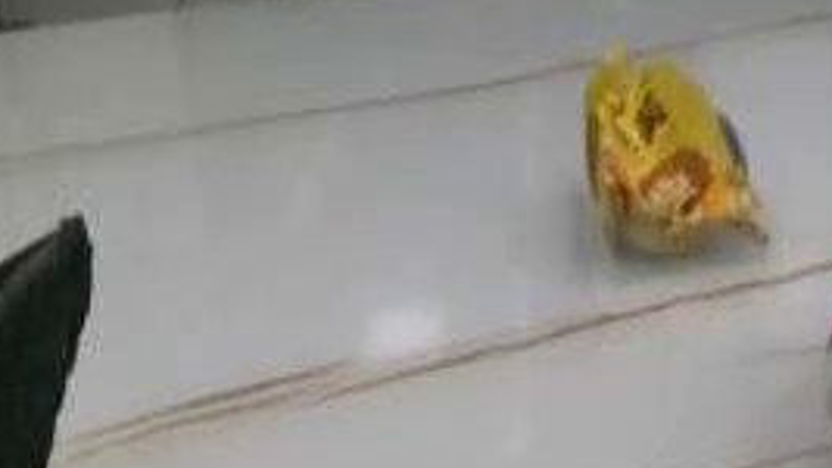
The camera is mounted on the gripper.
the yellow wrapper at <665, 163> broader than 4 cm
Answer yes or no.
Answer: Yes.
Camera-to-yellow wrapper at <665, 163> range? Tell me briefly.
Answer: Somewhere near 43.3 cm.
